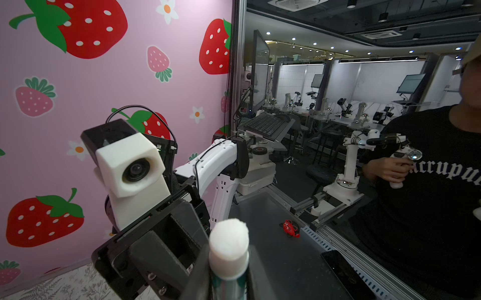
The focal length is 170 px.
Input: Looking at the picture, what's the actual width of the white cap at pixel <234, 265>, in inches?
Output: 0.6
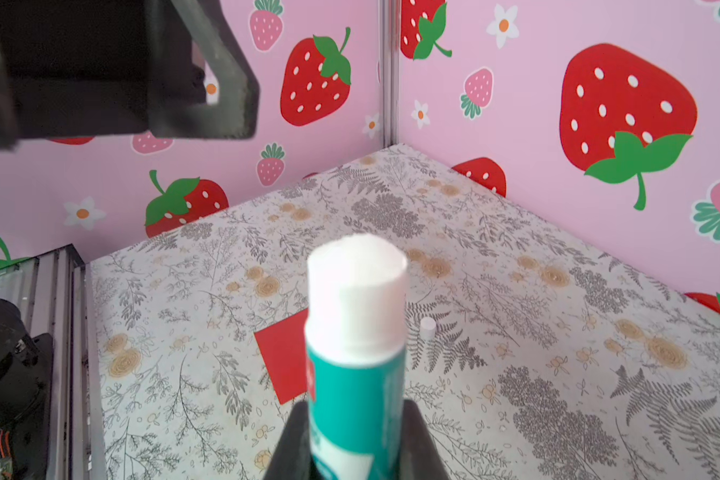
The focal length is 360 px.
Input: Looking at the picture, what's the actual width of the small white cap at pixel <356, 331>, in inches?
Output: 0.7
